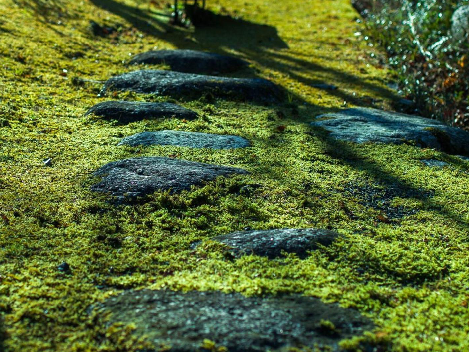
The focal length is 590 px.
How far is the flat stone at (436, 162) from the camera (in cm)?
379.3
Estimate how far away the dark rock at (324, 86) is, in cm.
572.7
